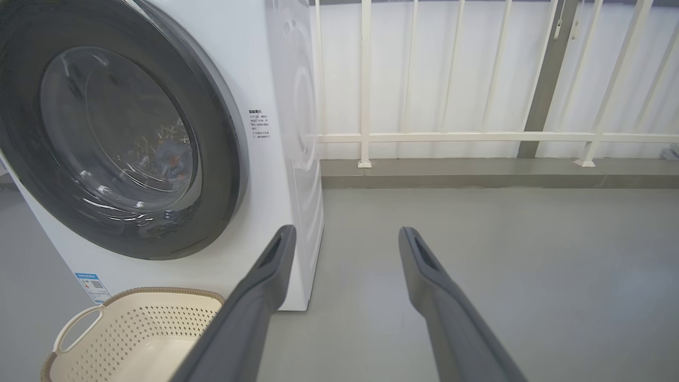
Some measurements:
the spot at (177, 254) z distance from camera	19.7 in
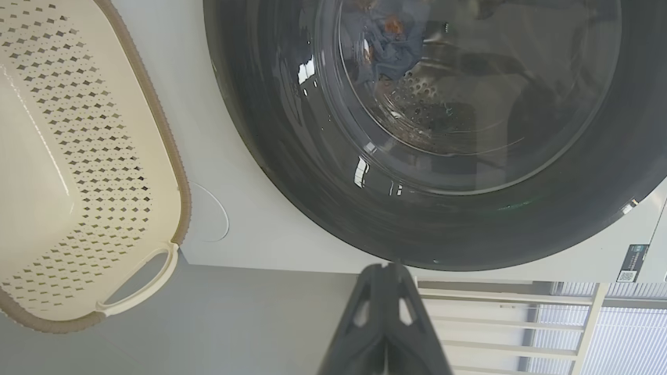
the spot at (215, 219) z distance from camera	22.3 in
